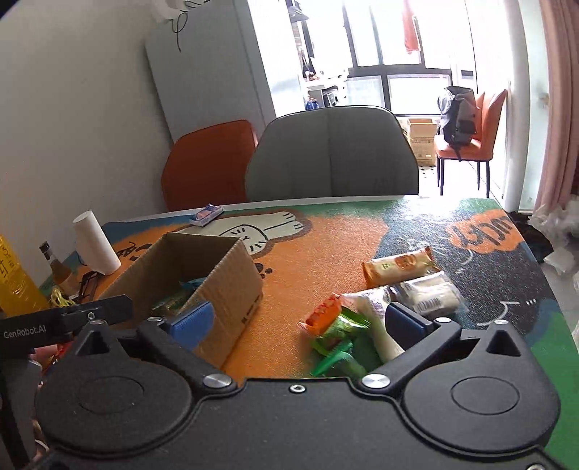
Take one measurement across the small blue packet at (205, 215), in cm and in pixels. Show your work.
Actual size ≈ 7.7 cm
Edges: (192, 225), (219, 206)
Size in the image = sqrt((219 - 192)^2 + (225 - 206)^2) = 33 px
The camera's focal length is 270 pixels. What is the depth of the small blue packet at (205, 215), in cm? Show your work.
Depth = focal length * actual size / size in the image = 270 * 7.7 / 33 = 63.0 cm
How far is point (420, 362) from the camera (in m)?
0.064
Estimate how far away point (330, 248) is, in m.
0.434
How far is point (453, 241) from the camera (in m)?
0.384
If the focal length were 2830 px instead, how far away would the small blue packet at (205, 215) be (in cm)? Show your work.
Depth = focal length * actual size / size in the image = 2830 * 7.7 / 33 = 660.3 cm
